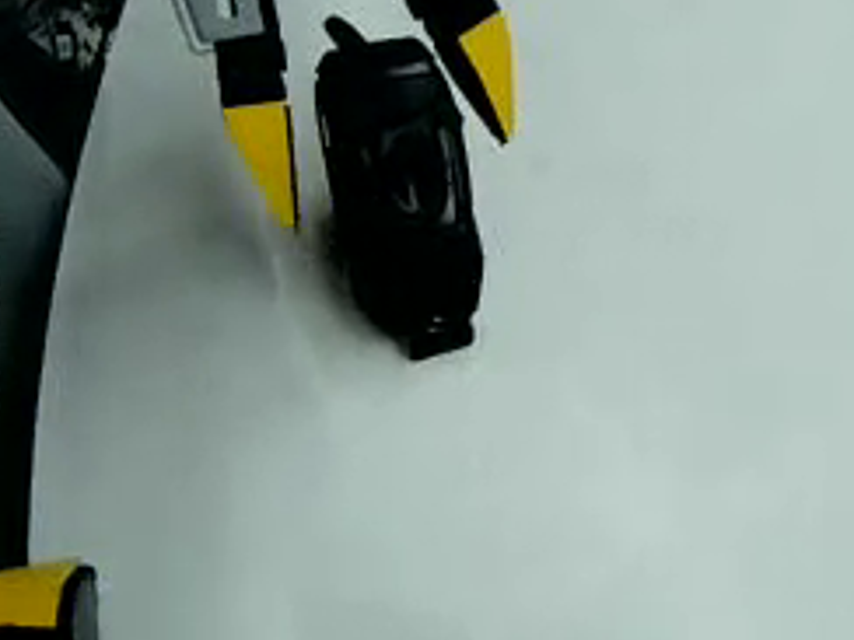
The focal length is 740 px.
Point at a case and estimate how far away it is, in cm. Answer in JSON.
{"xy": [393, 194], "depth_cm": 23.1}
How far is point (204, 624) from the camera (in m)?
0.174
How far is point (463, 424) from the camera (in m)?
0.233
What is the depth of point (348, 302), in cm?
27.2
